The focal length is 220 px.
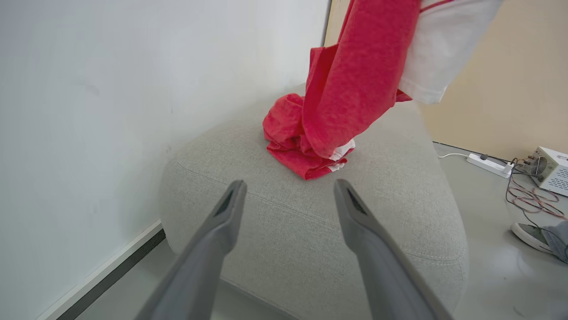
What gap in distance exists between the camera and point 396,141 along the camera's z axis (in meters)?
0.478

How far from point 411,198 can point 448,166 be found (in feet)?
3.635

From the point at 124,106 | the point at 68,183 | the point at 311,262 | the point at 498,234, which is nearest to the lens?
the point at 311,262

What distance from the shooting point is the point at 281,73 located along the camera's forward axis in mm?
1008

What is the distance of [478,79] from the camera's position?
1.171 meters

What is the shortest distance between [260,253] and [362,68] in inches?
11.70

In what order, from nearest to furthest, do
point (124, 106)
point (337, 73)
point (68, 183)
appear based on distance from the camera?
1. point (337, 73)
2. point (68, 183)
3. point (124, 106)

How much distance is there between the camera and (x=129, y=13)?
36.5cm

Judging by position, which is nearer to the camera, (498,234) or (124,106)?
(124,106)

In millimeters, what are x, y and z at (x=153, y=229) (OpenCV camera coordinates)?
(-352, 159, 573)

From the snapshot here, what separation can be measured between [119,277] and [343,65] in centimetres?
66.1

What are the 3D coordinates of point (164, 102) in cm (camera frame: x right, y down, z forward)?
(-27.8, -15.7, 49.6)

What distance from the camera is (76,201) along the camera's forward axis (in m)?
0.381

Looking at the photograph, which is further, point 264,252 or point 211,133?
point 211,133

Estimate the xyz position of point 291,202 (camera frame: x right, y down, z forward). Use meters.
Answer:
(0.011, 0.049, 0.334)

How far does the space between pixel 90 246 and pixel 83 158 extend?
0.191 meters

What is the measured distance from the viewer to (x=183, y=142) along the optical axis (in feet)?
1.938

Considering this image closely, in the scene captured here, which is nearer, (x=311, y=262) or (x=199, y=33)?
(x=311, y=262)

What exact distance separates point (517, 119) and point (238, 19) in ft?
5.145

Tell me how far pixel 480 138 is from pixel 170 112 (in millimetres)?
1680

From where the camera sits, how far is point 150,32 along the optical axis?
0.411 m

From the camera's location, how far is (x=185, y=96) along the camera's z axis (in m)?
0.546

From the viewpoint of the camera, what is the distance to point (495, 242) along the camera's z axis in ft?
2.431
